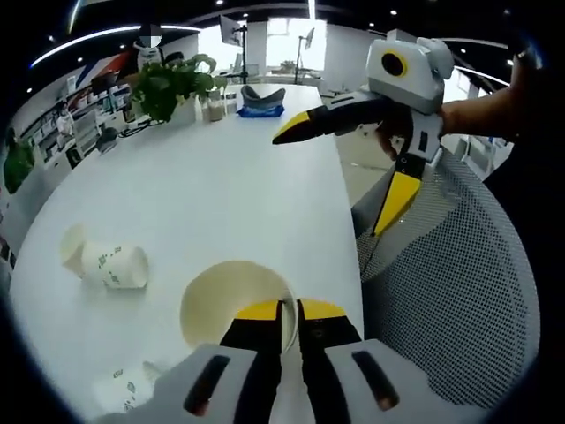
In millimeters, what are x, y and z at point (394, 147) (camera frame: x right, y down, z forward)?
(125, -75, 182)

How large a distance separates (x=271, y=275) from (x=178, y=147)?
519 mm

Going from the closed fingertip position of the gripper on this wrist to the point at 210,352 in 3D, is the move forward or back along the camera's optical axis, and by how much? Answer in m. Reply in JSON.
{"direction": "back", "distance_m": 0.075}

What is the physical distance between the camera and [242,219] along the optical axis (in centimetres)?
27.6

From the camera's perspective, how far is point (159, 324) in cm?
15.0

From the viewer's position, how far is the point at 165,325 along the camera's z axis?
152mm

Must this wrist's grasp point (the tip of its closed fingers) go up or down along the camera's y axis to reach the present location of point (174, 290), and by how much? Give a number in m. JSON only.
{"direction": "down", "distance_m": 0.047}

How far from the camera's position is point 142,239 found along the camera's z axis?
0.23 metres

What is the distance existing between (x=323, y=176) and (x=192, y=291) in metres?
0.32

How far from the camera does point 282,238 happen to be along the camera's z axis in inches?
10.07

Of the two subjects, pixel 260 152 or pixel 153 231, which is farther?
pixel 260 152

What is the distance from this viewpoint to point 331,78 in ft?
13.59

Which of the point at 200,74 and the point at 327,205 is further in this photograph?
the point at 200,74

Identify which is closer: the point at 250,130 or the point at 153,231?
the point at 153,231

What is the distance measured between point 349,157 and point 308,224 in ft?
6.93

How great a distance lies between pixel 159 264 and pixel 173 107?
23.62 inches

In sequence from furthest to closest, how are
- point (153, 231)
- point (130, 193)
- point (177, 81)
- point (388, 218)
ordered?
point (177, 81)
point (130, 193)
point (153, 231)
point (388, 218)

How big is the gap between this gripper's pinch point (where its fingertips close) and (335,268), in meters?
0.12

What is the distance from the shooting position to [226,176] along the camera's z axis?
1.160ft

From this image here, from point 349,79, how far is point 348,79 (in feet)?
0.09

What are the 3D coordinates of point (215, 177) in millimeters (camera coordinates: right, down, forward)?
(-142, -69, 352)

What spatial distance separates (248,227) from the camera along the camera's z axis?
0.871 feet

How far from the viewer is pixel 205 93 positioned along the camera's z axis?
21.15 inches

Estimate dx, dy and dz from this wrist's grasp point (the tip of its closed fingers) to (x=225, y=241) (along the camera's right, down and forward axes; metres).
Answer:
(-0.082, -0.009, 0.121)

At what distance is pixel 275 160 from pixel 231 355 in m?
0.39

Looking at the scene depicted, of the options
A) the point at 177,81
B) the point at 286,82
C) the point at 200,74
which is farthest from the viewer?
the point at 286,82

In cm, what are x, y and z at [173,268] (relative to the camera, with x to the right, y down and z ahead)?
(-15.1, 7.5, 20.7)
